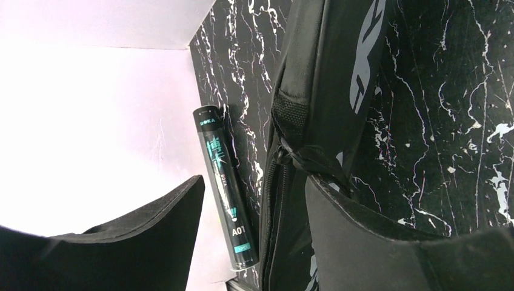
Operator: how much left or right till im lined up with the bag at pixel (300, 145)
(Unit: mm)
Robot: right by 28 mm
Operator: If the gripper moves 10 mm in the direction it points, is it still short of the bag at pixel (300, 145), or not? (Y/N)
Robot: Y
